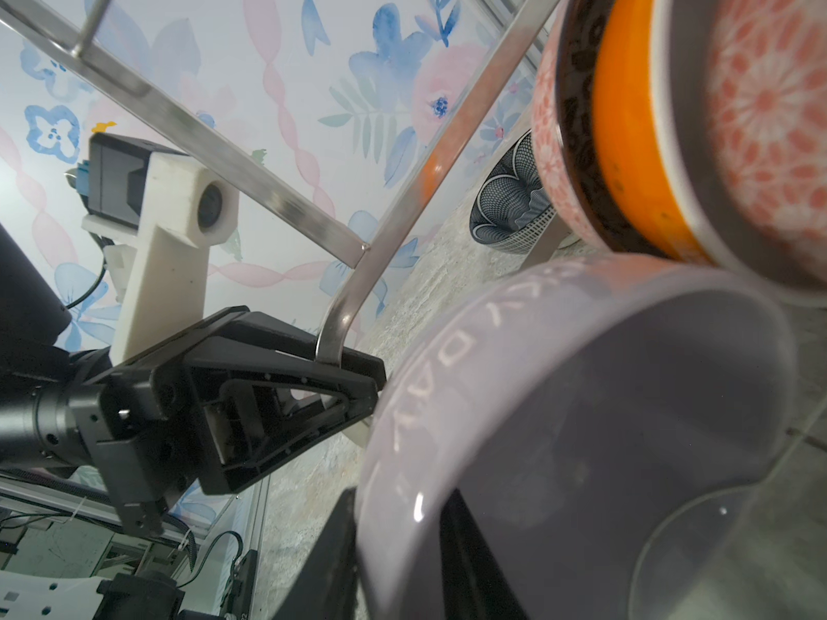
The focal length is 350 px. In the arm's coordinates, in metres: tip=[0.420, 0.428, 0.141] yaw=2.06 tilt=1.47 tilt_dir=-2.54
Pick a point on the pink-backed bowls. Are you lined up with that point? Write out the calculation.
Pink-backed bowls: pixel (791, 135)
Where the gripper would land if it went straight down: (627, 614)
Gap right in the image ≈ 0.110 m
Gap up in the image ≈ 0.019 m
Image right, in the arm's axes = (cos(yaw), sin(yaw)) = (cos(2.06), sin(2.06)) = (-0.470, 0.883)
Image up, in the arm's axes = (-sin(yaw), cos(yaw)) = (-0.883, -0.470)
Move = gap right × image right + gap up × image up = 0.110 × (-0.470, 0.883) + 0.019 × (-0.883, -0.470) = (-0.068, 0.088) m
Goal = tip + move = (0.420, 0.428) + (-0.068, 0.088) = (0.352, 0.516) m
Length of the move = √((-0.068)² + 0.088²) = 0.111 m
Lined up (within 0.02 m)? 0.111 ≥ 0.02, so no
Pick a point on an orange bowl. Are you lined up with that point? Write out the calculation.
Orange bowl: pixel (629, 135)
Where the gripper would land if it went straight down: (627, 614)
Gap right in the image ≈ 0.098 m
Gap up in the image ≈ 0.046 m
Image right, in the arm's axes = (cos(yaw), sin(yaw)) = (cos(2.06), sin(2.06)) = (-0.470, 0.883)
Image up, in the arm's axes = (-sin(yaw), cos(yaw)) = (-0.883, -0.470)
Move = gap right × image right + gap up × image up = 0.098 × (-0.470, 0.883) + 0.046 × (-0.883, -0.470) = (-0.087, 0.065) m
Goal = tip + move = (0.420, 0.428) + (-0.087, 0.065) = (0.333, 0.493) m
Length of the move = √((-0.087)² + 0.065²) = 0.109 m
Lined up (within 0.02 m)? 0.109 ≥ 0.02, so no
